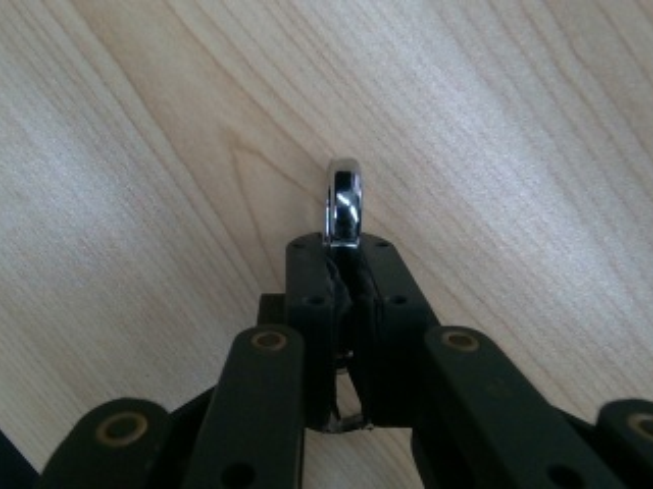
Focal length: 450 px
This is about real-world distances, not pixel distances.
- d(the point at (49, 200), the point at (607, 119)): 13.7 centimeters
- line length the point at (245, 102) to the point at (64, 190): 5.1 centimeters
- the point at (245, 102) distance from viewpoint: 10.6 centimeters
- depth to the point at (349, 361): 9.1 centimeters
